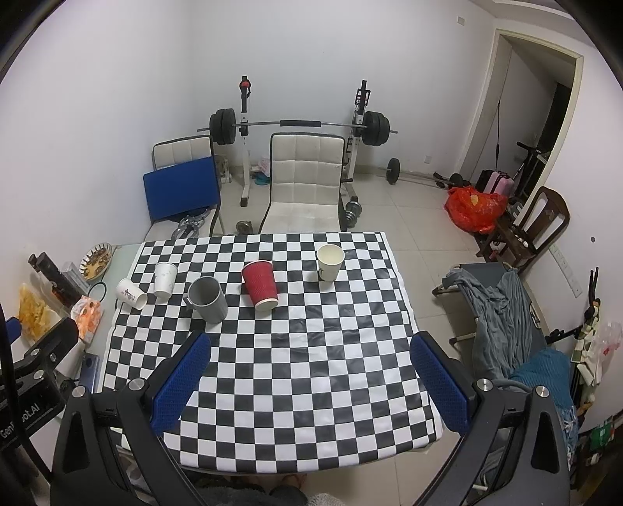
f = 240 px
**Question:** Measuring sideways from the grey mug located at x=210, y=292, which edge of the frame, right or left, could a ruler reach only in the longest distance?
**Answer:** Right

**Question:** Suppose the right side of the image were blacked out. Would the white mug located at x=128, y=292 be hidden?
**Answer:** No

**Question:** To pass between the white paper cup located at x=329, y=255 and the grey mug located at x=210, y=292 without going around either, which side of the white paper cup should the fingers skim past, right or left?
**Answer:** Left

**Question:** From the camera's view, which side of the white mug located at x=128, y=292 faces away from the white paper cup, left or right, so a sideways reach there won't hit the white paper cup?
**Answer:** Left

